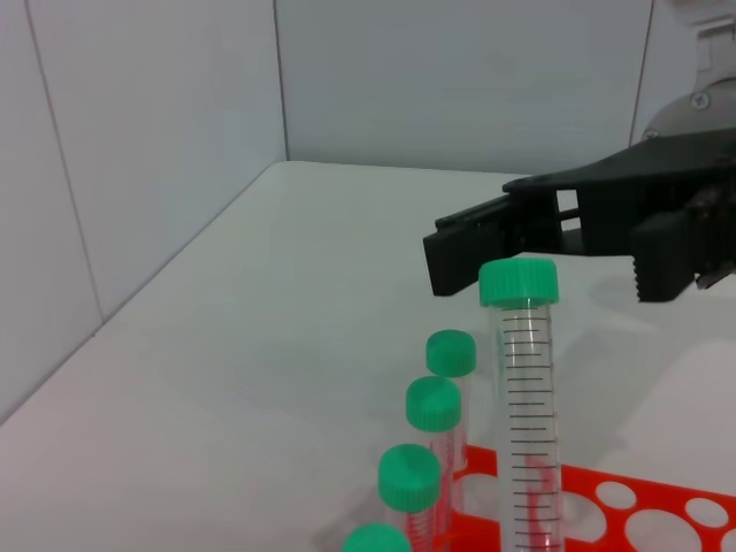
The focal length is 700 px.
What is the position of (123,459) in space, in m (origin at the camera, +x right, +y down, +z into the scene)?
(-0.134, 0.102, 0.401)

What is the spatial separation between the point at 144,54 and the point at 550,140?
433 mm

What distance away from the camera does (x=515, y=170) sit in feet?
2.57

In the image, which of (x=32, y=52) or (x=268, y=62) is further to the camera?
(x=268, y=62)

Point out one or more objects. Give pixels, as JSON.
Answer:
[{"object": "held test tube", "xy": [528, 403]}]

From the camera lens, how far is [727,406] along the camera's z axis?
0.43 m

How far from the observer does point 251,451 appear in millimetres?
405

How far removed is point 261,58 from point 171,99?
18.8cm

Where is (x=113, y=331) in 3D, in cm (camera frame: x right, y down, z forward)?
(-18.0, 3.8, 51.4)

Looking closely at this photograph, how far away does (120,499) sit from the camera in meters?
0.38

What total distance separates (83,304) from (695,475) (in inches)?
15.87

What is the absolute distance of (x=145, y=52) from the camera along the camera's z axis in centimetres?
52.8

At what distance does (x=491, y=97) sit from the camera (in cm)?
74.7

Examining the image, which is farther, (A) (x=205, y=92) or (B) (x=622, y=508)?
(A) (x=205, y=92)

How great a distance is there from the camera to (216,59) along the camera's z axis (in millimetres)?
638

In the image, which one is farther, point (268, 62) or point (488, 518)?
point (268, 62)

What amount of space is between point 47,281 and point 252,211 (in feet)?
0.89

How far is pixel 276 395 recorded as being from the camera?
0.45m
